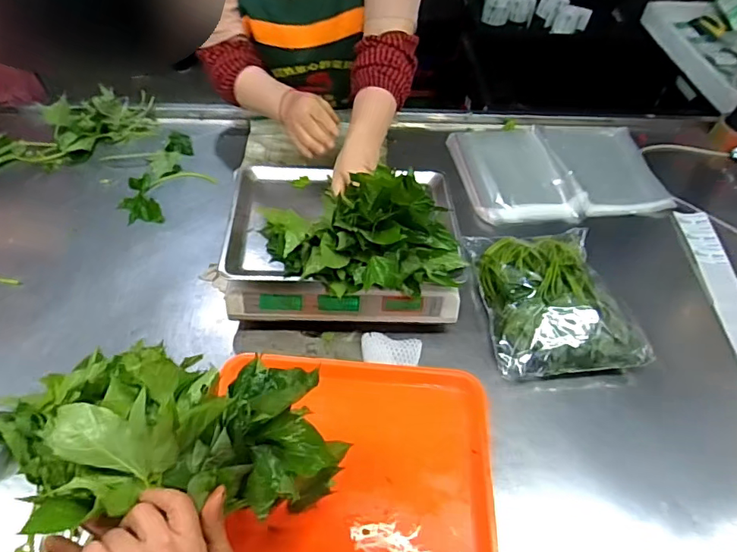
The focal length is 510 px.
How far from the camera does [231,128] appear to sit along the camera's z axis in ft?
3.39

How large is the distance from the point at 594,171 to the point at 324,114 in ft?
1.63

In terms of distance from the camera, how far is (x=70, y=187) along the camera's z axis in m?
0.93

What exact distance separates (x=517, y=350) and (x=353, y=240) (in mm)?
275

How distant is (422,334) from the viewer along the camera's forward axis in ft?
2.58

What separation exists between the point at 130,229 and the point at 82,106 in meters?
0.33

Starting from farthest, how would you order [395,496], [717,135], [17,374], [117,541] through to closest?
[717,135], [17,374], [395,496], [117,541]

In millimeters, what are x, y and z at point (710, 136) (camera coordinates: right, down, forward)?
(630, -257, 935)

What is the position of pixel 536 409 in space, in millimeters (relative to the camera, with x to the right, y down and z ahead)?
(226, 180, 682)

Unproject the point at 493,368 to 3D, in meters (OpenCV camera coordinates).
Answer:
(0.175, 0.130, 0.708)

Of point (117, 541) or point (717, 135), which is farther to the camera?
point (717, 135)

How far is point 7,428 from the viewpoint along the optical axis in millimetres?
567

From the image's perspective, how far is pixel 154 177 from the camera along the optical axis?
3.133 feet

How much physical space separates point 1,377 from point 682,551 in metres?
0.88

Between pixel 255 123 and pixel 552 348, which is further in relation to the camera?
pixel 255 123

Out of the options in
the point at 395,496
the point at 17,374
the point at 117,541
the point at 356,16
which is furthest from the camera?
the point at 356,16

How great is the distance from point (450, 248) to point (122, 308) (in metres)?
0.49

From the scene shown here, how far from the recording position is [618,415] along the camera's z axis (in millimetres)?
707

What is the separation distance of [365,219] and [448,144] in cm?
43.2

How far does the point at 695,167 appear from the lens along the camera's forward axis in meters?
0.97

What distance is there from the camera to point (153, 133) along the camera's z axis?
1.02 meters

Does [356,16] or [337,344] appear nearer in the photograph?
[337,344]

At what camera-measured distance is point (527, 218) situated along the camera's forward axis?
881mm
